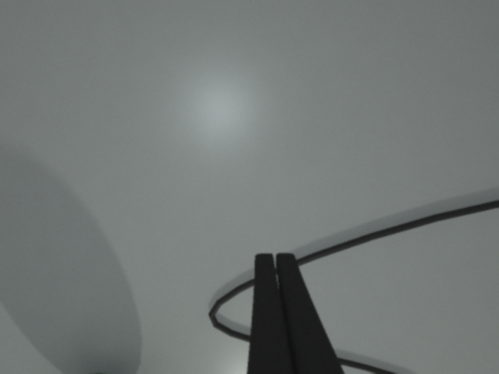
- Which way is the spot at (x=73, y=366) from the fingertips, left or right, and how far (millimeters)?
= left: 118
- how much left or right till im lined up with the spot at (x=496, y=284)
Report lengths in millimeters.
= right: 125
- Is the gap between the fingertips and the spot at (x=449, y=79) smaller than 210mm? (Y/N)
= Y
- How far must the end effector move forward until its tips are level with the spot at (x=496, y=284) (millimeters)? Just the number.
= 40
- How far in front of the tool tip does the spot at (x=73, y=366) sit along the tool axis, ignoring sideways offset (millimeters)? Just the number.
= 43
